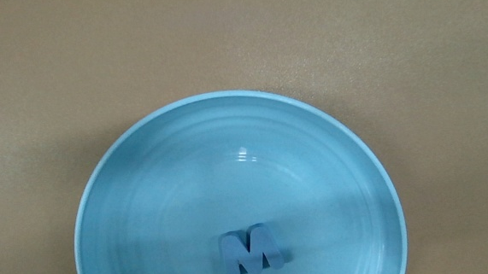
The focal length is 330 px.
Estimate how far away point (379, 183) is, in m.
0.188
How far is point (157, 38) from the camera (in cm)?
19.6
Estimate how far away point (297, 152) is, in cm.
20.1
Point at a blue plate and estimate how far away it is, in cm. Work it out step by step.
Position in the image: (228, 181)
Endpoints: (75, 235), (405, 235)
Apparent span = 405 - 75 = 330 px
Real span: about 19.1 cm
Depth = focal length * real span / apparent span = 330 * 19.1 / 330 = 19.1 cm
